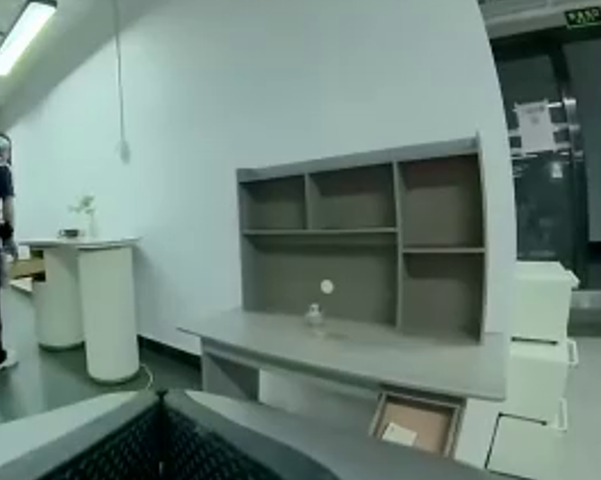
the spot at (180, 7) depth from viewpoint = 5.1 ft
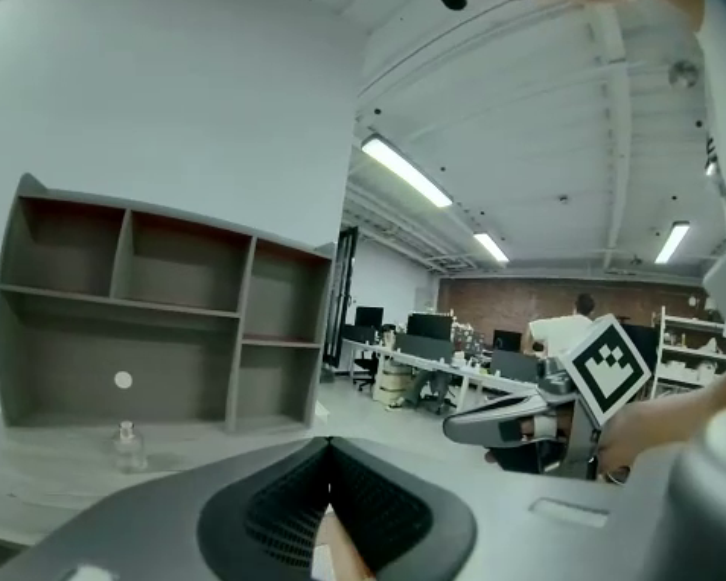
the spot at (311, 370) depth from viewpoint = 2.2 ft
